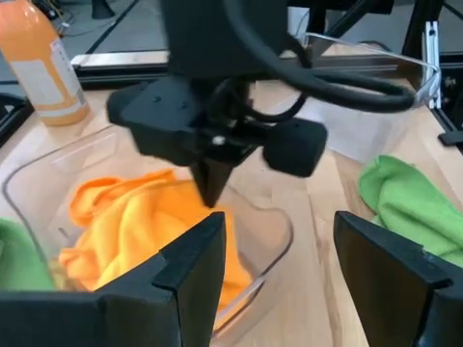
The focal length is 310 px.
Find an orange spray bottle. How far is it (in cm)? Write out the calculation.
Pixel: (30, 46)
Opposite edges: (14, 73), (62, 45)
Size in the image = √((62 - 14)² + (73 - 45)²) = 56 px
Physical size ≈ 8.3 cm
Distance = focal length × physical size / size in the image = 310 × 8.3 / 56 = 45.9 cm
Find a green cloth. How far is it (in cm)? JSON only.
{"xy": [416, 212], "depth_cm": 32.6}
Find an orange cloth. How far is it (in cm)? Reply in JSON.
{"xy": [137, 212], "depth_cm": 28.4}
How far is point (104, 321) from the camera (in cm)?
3.6
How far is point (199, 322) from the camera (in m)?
0.074
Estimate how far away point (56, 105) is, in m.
0.524
